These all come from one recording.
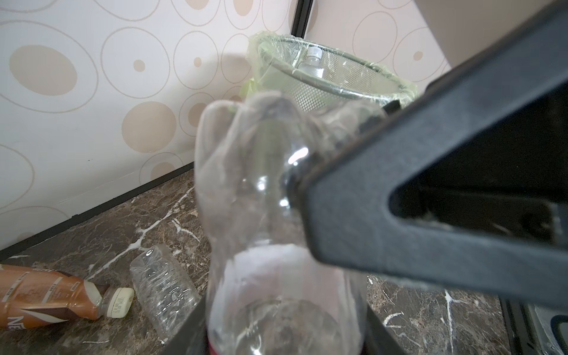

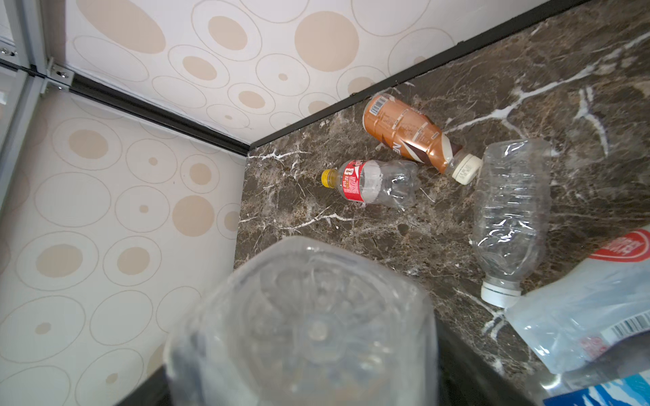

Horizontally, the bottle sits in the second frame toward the right.
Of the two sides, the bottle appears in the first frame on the left.
